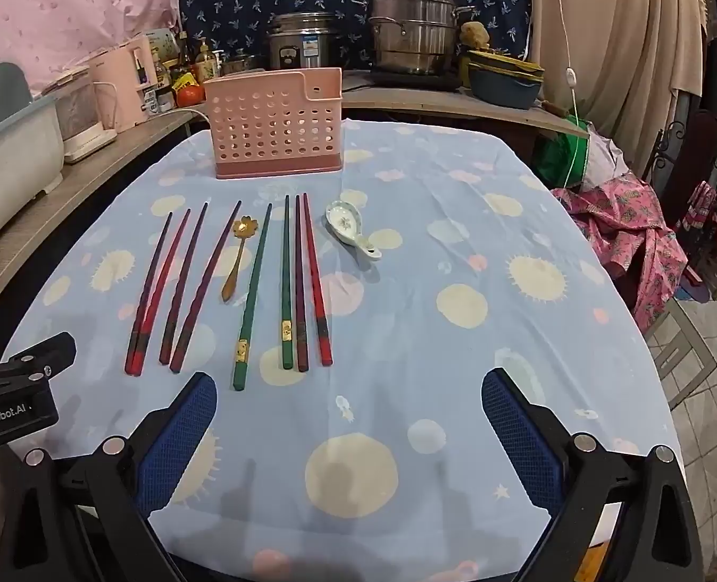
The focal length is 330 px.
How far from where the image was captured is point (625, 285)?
646 millimetres

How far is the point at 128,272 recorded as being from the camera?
29.1 centimetres

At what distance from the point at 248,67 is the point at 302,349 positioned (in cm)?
122.9

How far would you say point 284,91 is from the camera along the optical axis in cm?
35.9

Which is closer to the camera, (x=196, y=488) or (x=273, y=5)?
(x=196, y=488)

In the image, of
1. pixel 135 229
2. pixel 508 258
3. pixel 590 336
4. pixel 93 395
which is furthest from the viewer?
pixel 135 229

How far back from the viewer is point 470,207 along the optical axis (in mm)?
376

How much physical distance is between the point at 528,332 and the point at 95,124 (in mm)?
918

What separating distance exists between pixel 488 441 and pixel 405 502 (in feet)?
0.214

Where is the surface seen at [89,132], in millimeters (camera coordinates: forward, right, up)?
(503, -623, 365)

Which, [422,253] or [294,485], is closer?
[294,485]

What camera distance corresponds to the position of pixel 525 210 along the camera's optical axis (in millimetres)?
382

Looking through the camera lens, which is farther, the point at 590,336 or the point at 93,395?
the point at 590,336

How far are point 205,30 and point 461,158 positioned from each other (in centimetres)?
130.5

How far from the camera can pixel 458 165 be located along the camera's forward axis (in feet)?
1.546

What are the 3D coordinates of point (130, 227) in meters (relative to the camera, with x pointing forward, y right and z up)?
(0.350, -0.297, 0.081)

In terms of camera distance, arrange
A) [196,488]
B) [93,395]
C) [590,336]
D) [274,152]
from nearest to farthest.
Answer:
[196,488] → [93,395] → [590,336] → [274,152]

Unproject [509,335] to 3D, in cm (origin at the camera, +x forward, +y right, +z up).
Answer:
(24.4, 12.1, -3.6)

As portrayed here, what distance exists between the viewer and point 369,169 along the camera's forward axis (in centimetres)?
44.7

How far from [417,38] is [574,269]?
2.685 feet

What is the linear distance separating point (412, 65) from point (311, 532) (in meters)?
1.048

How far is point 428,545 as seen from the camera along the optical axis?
0.135 m

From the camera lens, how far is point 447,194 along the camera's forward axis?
39.6cm
